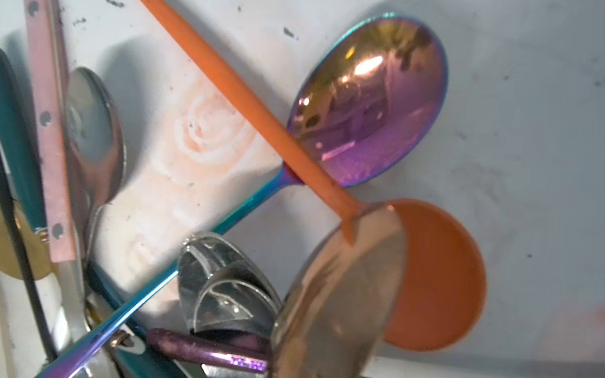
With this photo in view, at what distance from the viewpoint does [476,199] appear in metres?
0.112

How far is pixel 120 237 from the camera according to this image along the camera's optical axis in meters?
0.140

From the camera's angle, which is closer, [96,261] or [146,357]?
[146,357]

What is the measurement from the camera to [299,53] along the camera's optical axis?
0.128m

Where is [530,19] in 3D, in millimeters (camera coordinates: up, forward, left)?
(45, 114, -65)

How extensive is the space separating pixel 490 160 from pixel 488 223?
0.018 m

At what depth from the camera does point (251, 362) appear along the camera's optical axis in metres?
0.108

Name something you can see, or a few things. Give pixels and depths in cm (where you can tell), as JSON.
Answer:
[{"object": "copper-bowled spoon", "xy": [336, 328]}, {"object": "orange spoon", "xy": [433, 276]}, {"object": "iridescent spoon", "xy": [371, 101], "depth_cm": 10.4}]

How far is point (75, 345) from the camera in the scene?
12.5 cm

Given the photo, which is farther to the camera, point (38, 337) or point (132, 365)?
point (38, 337)

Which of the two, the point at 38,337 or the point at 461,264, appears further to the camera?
the point at 38,337

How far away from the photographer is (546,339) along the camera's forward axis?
10.6cm

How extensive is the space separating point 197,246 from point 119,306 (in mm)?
60

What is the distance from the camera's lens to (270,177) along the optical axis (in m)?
0.127

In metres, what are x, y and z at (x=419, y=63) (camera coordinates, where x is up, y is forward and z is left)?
(0.031, 0.100, -0.031)

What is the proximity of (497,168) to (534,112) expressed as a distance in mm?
17

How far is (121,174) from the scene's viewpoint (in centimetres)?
12.9

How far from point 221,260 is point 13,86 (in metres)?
0.134
